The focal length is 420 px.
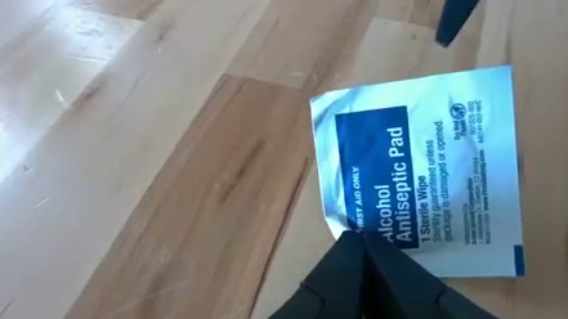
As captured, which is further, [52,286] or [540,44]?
[540,44]

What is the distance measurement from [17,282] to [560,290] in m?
0.13

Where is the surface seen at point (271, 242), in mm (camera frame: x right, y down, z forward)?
(-3, 21, 105)

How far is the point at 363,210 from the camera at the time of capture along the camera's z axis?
0.10 metres

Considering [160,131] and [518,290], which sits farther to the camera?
[160,131]

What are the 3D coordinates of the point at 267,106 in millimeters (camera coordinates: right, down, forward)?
(-5, -17, 133)

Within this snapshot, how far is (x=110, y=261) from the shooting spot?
10.7 centimetres

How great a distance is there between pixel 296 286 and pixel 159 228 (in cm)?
3.9

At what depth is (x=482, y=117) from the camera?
0.314 ft

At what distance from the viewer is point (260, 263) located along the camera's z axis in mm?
102

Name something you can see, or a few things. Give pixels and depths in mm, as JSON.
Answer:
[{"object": "square white antiseptic wipe packet", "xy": [430, 174], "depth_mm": 99}]

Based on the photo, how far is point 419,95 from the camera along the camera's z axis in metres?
0.10

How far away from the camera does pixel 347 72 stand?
0.14m

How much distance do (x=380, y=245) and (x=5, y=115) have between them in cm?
12.3

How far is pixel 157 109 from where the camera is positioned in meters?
0.14

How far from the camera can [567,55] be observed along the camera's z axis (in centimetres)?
13.5

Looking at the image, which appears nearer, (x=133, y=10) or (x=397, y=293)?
(x=397, y=293)

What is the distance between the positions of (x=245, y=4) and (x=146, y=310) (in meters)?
0.12
